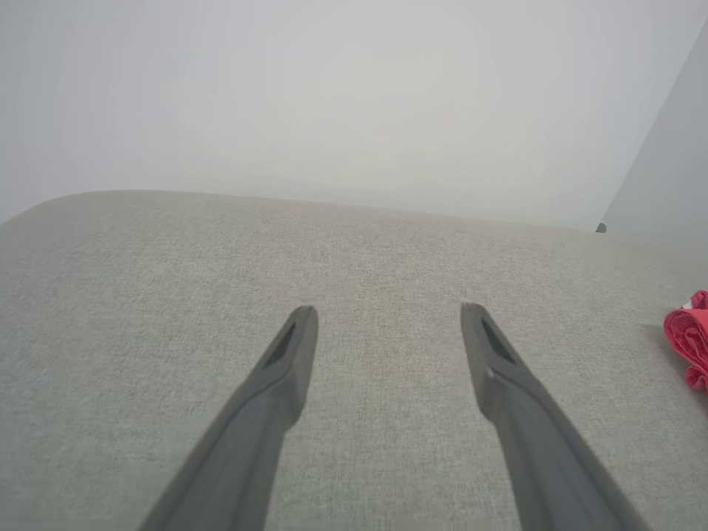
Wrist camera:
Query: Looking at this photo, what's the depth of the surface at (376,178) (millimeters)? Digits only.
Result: 653
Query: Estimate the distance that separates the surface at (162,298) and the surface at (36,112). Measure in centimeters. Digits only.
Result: 55
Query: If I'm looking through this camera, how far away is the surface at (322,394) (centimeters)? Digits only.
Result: 22
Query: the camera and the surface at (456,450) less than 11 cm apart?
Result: No
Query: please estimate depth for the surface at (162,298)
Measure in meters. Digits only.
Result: 0.29
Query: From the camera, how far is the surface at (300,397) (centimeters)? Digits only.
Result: 8
